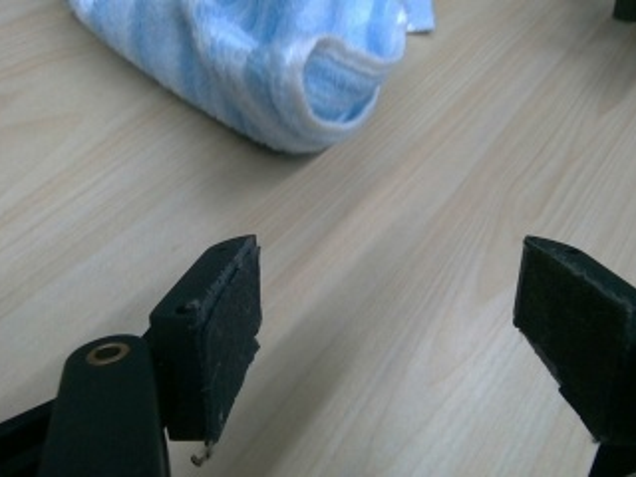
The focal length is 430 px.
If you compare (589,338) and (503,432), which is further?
(503,432)

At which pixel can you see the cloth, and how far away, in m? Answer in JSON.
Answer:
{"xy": [259, 68], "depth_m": 0.119}

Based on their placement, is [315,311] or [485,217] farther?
[485,217]

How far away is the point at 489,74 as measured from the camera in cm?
24.1

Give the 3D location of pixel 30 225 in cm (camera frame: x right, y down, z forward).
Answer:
(-9.7, -0.4, 15.4)

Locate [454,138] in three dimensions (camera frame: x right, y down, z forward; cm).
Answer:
(6.9, -5.1, 21.3)

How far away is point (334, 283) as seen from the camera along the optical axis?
0.546 ft

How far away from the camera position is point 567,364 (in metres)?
0.079

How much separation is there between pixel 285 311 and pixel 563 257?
99mm

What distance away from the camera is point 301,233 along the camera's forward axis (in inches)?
6.80

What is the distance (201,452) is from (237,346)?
0.220 ft

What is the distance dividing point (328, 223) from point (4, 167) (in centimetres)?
11.8

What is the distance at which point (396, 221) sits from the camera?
0.184 m

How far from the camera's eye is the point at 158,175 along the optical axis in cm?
17.1

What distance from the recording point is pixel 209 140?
0.183 meters

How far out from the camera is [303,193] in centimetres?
18.1

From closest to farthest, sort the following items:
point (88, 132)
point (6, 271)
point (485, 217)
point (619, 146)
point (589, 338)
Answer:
point (589, 338), point (6, 271), point (88, 132), point (485, 217), point (619, 146)

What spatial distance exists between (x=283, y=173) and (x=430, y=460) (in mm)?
122
